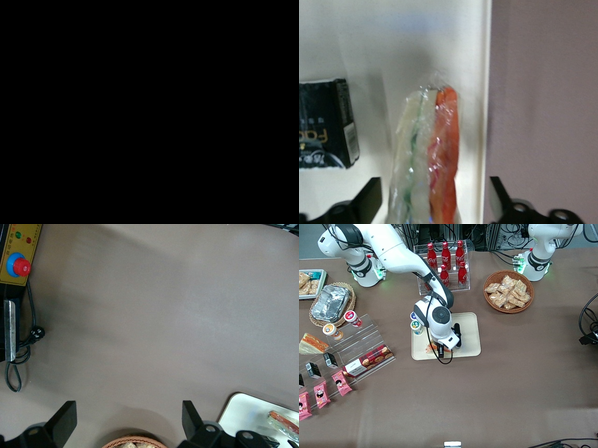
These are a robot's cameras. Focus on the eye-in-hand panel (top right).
The along-axis distance from the fingertips to the cream tray at [411, 48] works out to 1.2 inches.
Relative to the end effector, the cream tray at [411, 48] falls on the left.
Getting the TCP in line with the sandwich at [430, 158] takes 0.1 inches to the left and 0.9 inches up.
The lateral offset of the black snack pack at [315, 124] from the gripper fingertips is 3.7 inches to the left.
